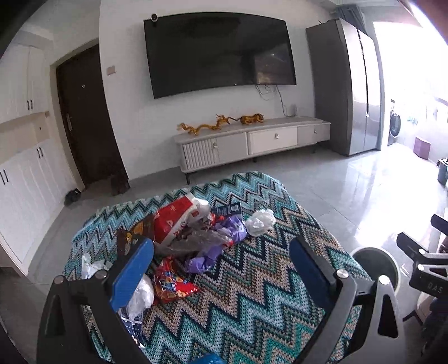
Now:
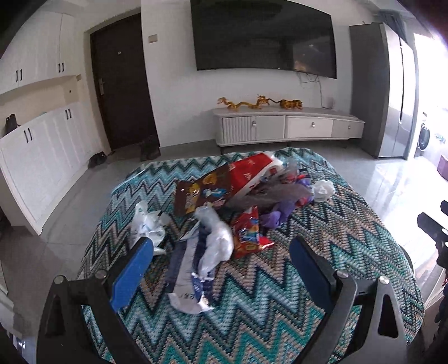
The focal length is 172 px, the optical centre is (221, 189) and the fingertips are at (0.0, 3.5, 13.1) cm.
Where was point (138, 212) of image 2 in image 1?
[84, 263]
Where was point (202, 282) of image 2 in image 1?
[132, 324]
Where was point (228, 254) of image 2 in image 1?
[148, 303]
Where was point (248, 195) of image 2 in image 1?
[174, 241]
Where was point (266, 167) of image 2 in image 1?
[186, 212]
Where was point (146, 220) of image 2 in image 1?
[90, 270]
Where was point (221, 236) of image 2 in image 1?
[140, 287]
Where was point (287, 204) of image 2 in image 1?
[212, 247]
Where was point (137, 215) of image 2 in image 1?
[83, 266]
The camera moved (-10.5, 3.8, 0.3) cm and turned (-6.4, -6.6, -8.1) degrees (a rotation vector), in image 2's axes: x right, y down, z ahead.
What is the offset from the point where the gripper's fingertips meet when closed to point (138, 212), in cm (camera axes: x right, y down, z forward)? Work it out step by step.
In image 1: (84, 263)
Lens distortion: too large to triangulate
Depth by eye ~ 25.3 cm
Right of the camera ~ -13.3 cm
Down from the camera ~ 3.7 cm
Offset = (right, down, depth) - fingertips = (-13.3, 3.7, 25.3) - (0.0, 3.5, 13.1) = (-13.3, 0.2, 12.2) cm
Between the fingers? no
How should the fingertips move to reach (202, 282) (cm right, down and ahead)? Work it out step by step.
In image 1: (132, 324)
Lens distortion: too large to triangulate
Depth by eye ~ 19.2 cm
Right of the camera ~ -2.4 cm
Down from the camera ~ 11.6 cm
Offset = (right, down, depth) - fingertips = (-2.4, 11.6, 19.2) - (0.0, 3.5, 13.1) = (-2.4, 8.1, 6.1) cm
Between the fingers? no
